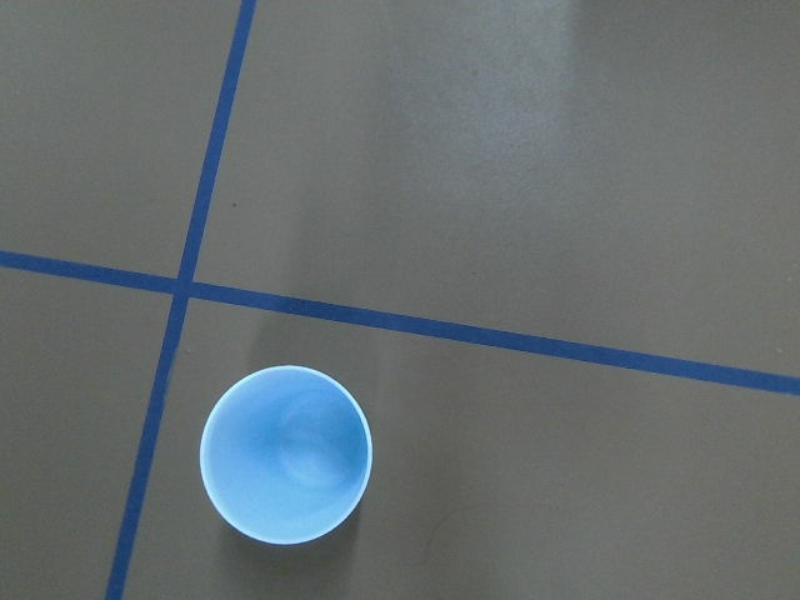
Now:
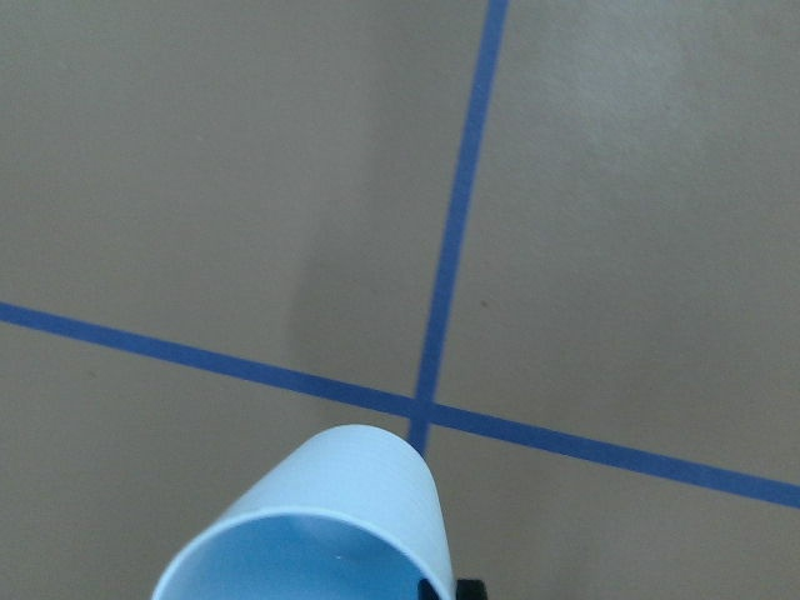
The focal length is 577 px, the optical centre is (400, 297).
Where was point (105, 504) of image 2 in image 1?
out of view
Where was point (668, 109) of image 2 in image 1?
out of view
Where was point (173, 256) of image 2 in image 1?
out of view
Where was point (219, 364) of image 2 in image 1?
out of view
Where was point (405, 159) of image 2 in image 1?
out of view
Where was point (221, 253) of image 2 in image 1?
out of view
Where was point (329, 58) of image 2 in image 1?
out of view
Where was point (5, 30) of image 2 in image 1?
out of view
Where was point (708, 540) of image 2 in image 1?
[420, 350]
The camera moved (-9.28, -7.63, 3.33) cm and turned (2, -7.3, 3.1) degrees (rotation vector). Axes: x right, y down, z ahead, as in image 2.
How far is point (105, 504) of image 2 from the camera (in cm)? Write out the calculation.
Match in image 1: out of view, so can't triangulate
Depth ≈ 31.4 cm
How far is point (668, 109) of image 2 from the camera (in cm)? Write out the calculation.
Match in image 1: out of view, so can't triangulate
Depth ≈ 28.6 cm
